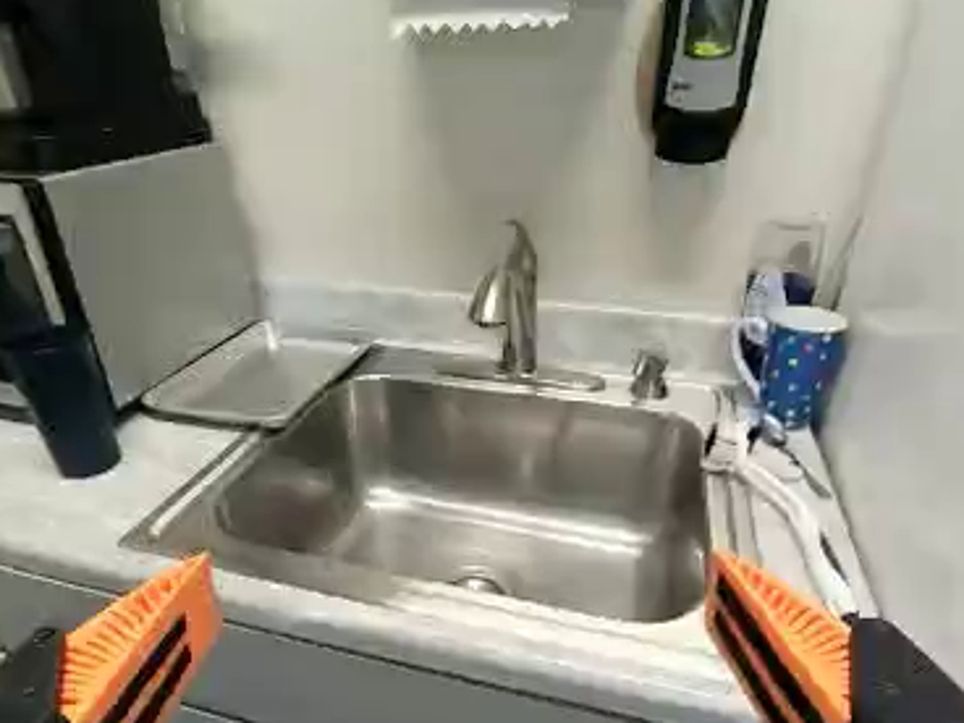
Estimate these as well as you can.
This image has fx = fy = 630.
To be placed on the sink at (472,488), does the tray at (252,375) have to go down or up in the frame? Down
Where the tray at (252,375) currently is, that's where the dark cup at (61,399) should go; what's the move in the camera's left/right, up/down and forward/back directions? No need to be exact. 0.14 metres to the right, 0.05 metres up and 0.23 metres forward
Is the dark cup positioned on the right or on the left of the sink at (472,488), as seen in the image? Left
